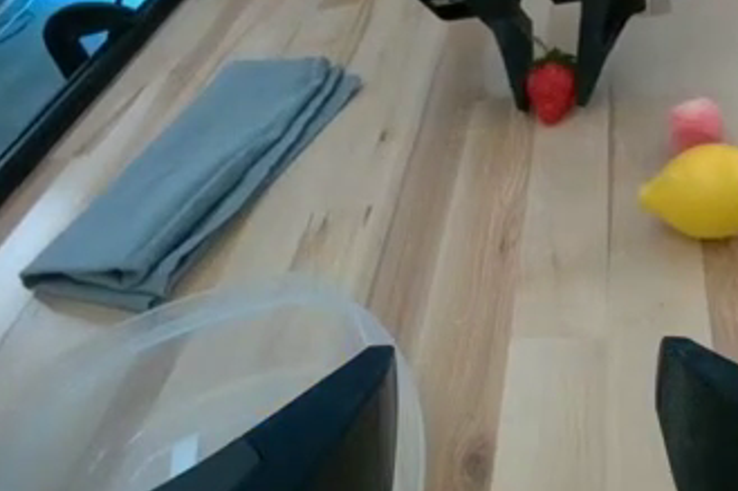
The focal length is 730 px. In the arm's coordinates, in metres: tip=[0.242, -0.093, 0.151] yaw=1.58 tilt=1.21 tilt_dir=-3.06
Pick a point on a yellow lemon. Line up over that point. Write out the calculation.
Yellow lemon: pixel (714, 187)
Spot straight below the gripper: below the picture
Offset right in the picture ≈ 0.083 m
Offset up in the picture ≈ 0.193 m
Picture right, in the arm's axes = (cos(yaw), sin(yaw)) = (cos(1.58), sin(1.58)) = (-0.009, 1.000)
Picture up, in the arm's axes = (-sin(yaw), cos(yaw)) = (-1.000, -0.009)
Move = offset right * picture right + offset up * picture up = 0.083 * (-0.009, 1.000) + 0.193 * (-1.000, -0.009) = (-0.194, 0.081) m
Target = tip + move = (0.242, -0.093) + (-0.194, 0.081) = (0.048, -0.012) m
Distance to move = sqrt((-0.194)^2 + 0.081^2) = 0.210 m
Lined up before moving (within 0.02 m)? 0.210 >= 0.02, so no
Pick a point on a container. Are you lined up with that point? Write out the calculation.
Container: pixel (151, 395)
Spot straight below the gripper: below the picture
Offset right in the picture ≈ -0.200 m
Offset up in the picture ≈ 0.154 m
Picture right, in the arm's axes = (cos(yaw), sin(yaw)) = (cos(1.58), sin(1.58)) = (-0.009, 1.000)
Picture up, in the arm's axes = (-sin(yaw), cos(yaw)) = (-1.000, -0.009)
Move = offset right * picture right + offset up * picture up = -0.200 * (-0.009, 1.000) + 0.154 * (-1.000, -0.009) = (-0.152, -0.201) m
Target = tip + move = (0.242, -0.093) + (-0.152, -0.201) = (0.090, -0.294) m
Distance to move = sqrt((-0.152)^2 + (-0.201)^2) = 0.252 m
Lined up (within 0.02 m)? 0.252 >= 0.02, so no
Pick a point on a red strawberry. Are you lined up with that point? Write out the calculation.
Red strawberry: pixel (550, 75)
Spot straight below the gripper: below the picture
Offset right in the picture ≈ 0.022 m
Offset up in the picture ≈ 0.331 m
Picture right, in the arm's axes = (cos(yaw), sin(yaw)) = (cos(1.58), sin(1.58)) = (-0.009, 1.000)
Picture up, in the arm's axes = (-sin(yaw), cos(yaw)) = (-1.000, -0.009)
Move = offset right * picture right + offset up * picture up = 0.022 * (-0.009, 1.000) + 0.331 * (-1.000, -0.009) = (-0.331, 0.019) m
Target = tip + move = (0.242, -0.093) + (-0.331, 0.019) = (-0.089, -0.074) m
Distance to move = sqrt((-0.331)^2 + 0.019^2) = 0.332 m
Lined up (within 0.02 m)? 0.332 >= 0.02, so no
